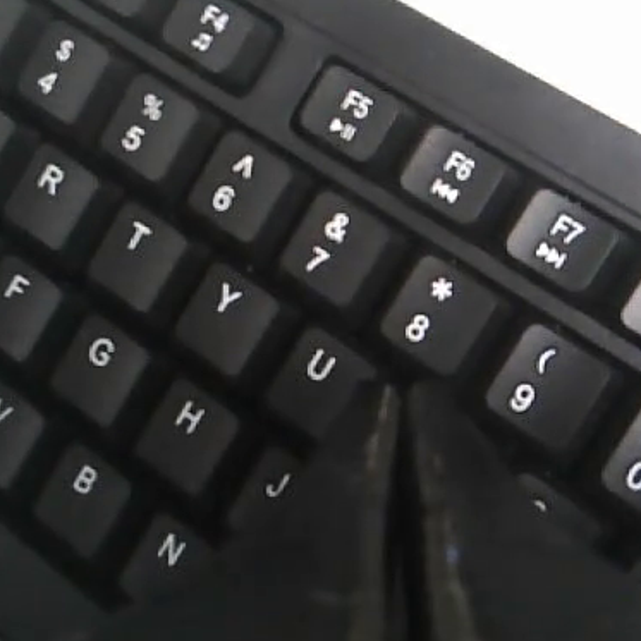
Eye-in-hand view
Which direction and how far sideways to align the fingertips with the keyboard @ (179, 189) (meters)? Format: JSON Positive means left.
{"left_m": 0.036}
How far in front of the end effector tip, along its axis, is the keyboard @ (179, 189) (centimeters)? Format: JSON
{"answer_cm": 3.5}
